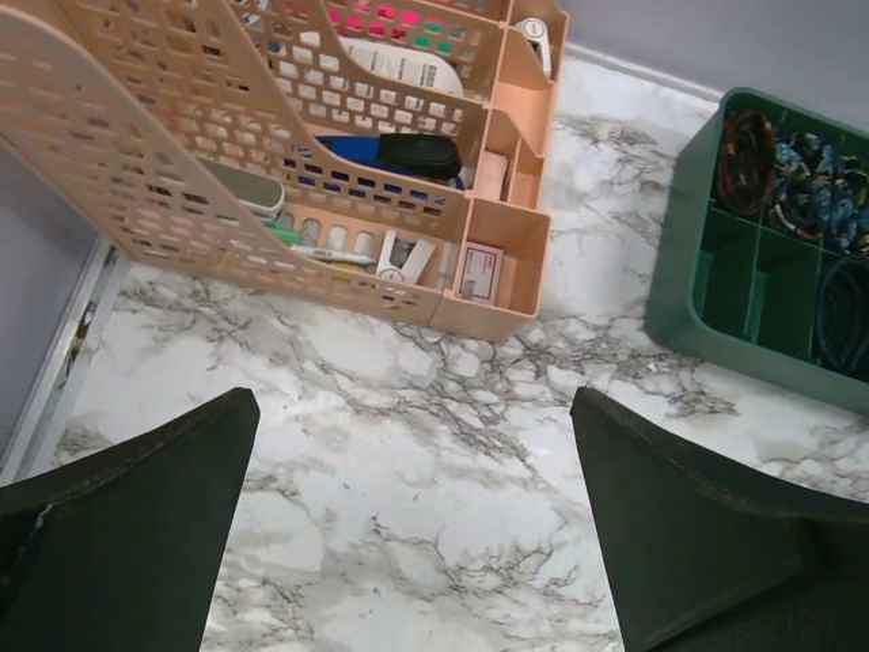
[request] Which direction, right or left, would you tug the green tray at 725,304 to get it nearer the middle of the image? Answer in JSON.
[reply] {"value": "left"}
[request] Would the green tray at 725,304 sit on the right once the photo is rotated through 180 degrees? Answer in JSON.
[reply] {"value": "no"}
